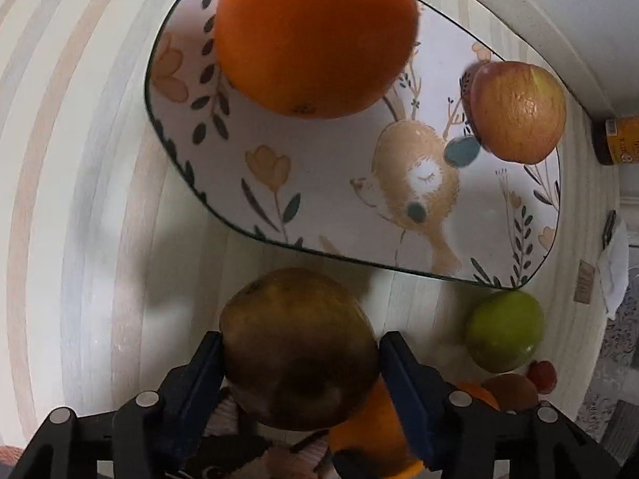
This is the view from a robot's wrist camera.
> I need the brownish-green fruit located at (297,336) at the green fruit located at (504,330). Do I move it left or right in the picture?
right
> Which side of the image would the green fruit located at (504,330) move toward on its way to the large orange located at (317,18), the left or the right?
left
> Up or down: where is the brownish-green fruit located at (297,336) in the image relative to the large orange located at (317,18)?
down
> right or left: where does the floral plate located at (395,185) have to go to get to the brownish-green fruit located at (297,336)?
left
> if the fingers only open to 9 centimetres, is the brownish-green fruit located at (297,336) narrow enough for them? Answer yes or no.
yes
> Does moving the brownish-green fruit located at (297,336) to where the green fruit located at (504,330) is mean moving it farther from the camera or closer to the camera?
farther
